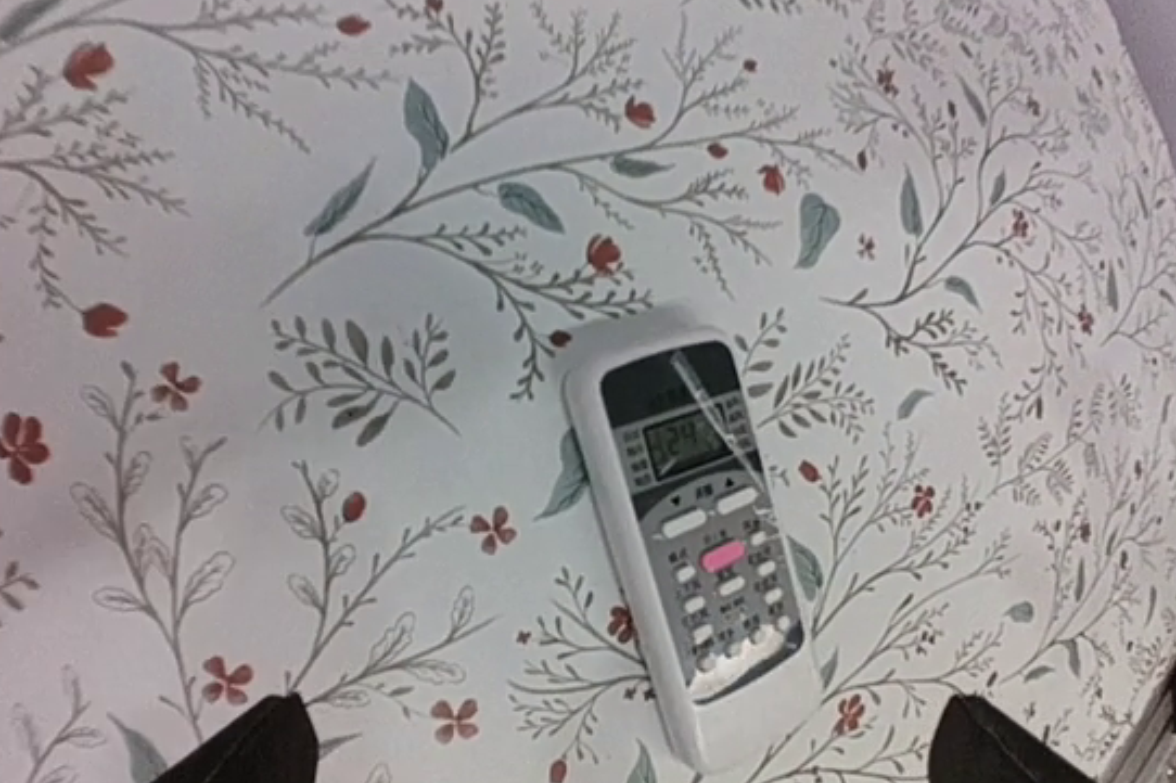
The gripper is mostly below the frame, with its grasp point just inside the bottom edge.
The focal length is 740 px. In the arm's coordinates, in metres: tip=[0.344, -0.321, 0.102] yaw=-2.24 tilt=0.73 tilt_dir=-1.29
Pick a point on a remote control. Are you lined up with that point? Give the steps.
Remote control: at (697, 545)
Where the gripper would land, going straight down: (439, 618)
Offset right in the image ≈ 0.070 m
Offset up in the image ≈ 0.020 m
Image right, in the arm's axes = (cos(yaw), sin(yaw)) = (cos(-2.24), sin(-2.24)) = (-0.620, -0.784)
Image up, in the arm's axes = (-sin(yaw), cos(yaw)) = (0.784, -0.620)
Move = offset right · image right + offset up · image up = 0.070 · (-0.620, -0.784) + 0.020 · (0.784, -0.620) = (-0.028, -0.067) m
Target = tip + move = (0.344, -0.321) + (-0.028, -0.067) = (0.316, -0.388) m
Distance to move = √((-0.028)² + (-0.067)²) = 0.073 m
Lined up (within 0.02 m)? 0.073 ≥ 0.02, so no
